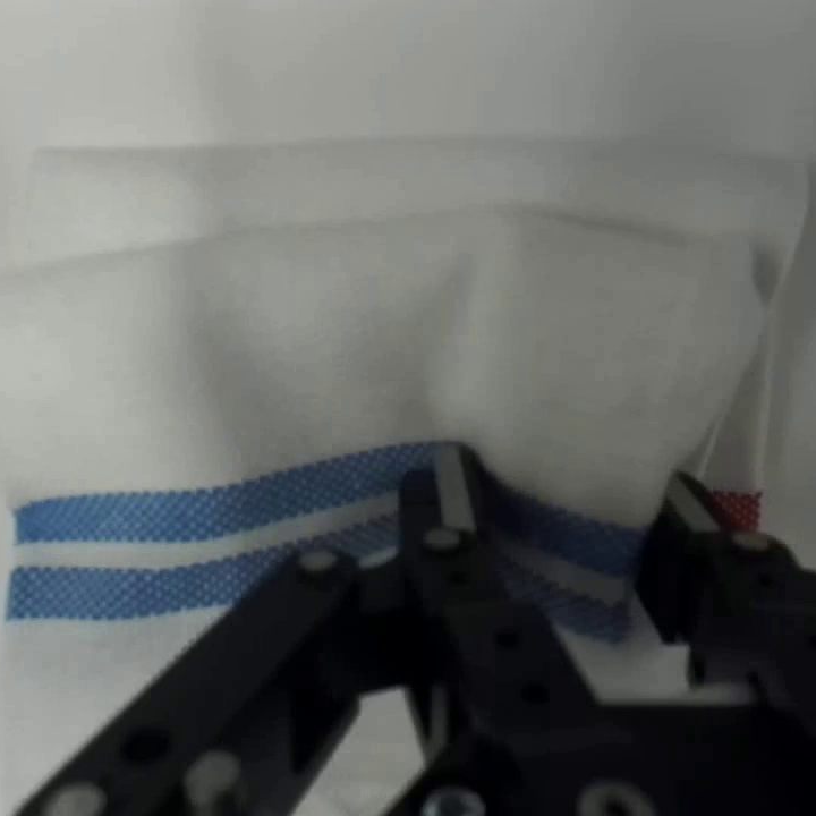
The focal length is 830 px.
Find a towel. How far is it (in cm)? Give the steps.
Position in the image: (212, 370)
Endpoints: (2, 482), (762, 369)
Span in pixels = sqrt((762 - 2)^2 + (482 - 369)^2) = 768 px
Physical span ≈ 16.6 cm
Depth = focal length * physical span / span in pixels = 830 * 16.6 / 768 = 17.9 cm
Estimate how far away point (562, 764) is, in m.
0.08
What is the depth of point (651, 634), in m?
0.16
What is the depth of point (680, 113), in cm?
16.2
